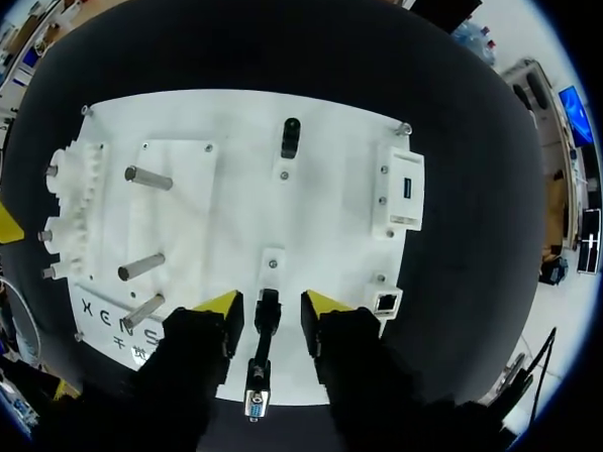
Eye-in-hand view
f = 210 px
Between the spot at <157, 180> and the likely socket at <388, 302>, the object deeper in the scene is the likely socket at <388, 302>.
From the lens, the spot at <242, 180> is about 0.129 m away.
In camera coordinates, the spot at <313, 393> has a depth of 0.146 m.
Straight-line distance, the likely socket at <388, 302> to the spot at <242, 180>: 0.123 m.
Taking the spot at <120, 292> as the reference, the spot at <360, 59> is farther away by 0.022 m.
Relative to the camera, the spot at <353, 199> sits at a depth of 0.138 m.
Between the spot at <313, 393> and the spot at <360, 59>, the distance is 0.298 m.
